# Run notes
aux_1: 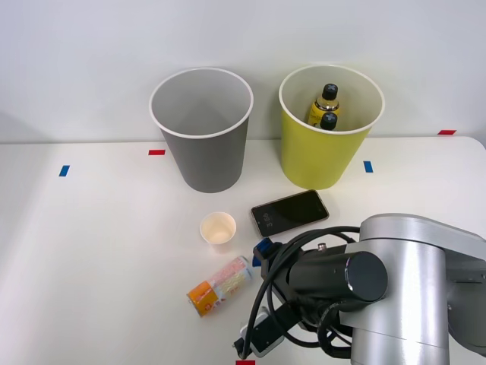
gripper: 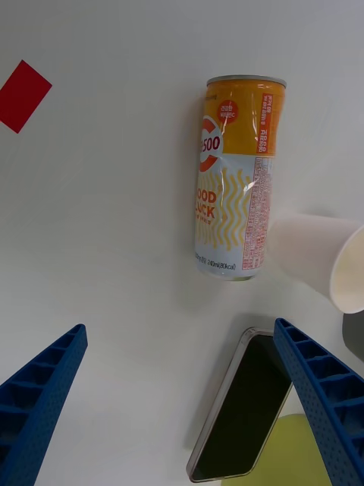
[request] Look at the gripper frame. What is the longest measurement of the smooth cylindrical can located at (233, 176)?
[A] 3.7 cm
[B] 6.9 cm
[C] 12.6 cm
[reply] [C] 12.6 cm
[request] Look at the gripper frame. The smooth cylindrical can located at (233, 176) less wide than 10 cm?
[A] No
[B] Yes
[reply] [B] Yes
